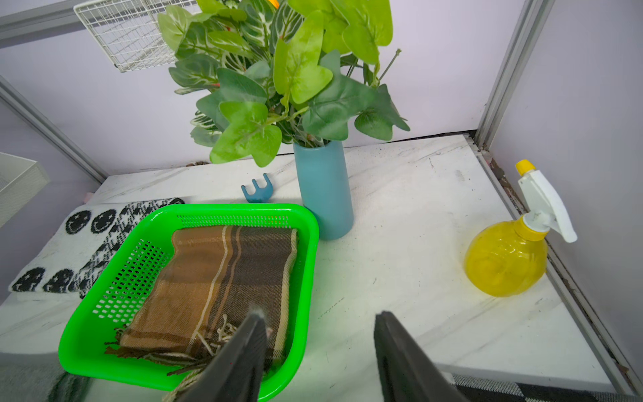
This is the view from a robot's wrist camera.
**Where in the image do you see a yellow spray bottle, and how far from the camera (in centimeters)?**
(504, 260), 31.1 cm

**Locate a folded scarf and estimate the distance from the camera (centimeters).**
(222, 278), 40.1 cm

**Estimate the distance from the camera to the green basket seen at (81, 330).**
34.1 cm

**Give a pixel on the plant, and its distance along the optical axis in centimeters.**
(311, 74), 18.7 cm

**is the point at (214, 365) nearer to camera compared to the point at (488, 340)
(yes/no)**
Yes

